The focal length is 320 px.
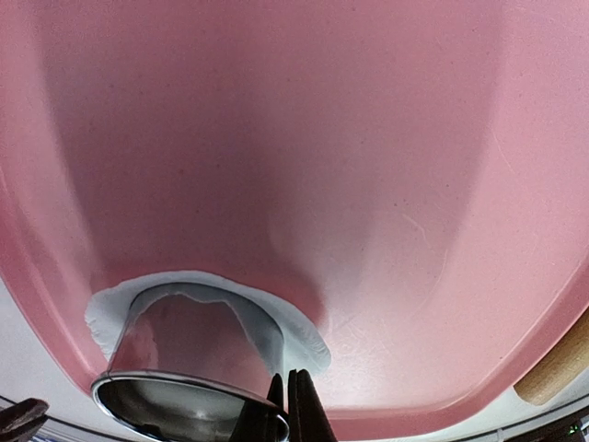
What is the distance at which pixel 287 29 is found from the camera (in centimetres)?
4.9

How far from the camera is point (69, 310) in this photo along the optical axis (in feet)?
0.310

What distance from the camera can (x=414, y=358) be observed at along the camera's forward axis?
10.9 centimetres

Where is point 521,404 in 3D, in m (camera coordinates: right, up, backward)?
(0.182, -0.143, -0.172)

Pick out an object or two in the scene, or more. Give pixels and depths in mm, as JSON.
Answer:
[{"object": "cutter", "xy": [198, 345], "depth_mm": 69}, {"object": "dough", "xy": [106, 318], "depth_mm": 88}]

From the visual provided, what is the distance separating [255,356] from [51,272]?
7.2cm

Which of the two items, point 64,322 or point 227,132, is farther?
point 64,322

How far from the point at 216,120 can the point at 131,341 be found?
0.058 metres

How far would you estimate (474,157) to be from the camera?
63mm

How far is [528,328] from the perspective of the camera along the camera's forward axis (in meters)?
0.104

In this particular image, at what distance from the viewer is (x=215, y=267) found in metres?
0.080

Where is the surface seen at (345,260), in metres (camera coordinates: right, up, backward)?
(0.015, -0.010, -0.079)

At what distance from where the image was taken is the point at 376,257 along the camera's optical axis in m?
0.079

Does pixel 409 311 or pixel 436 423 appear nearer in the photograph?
pixel 409 311

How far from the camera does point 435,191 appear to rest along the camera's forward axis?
0.222 feet

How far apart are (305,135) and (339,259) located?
0.109 ft

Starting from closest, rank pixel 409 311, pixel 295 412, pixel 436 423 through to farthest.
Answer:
pixel 295 412 → pixel 409 311 → pixel 436 423
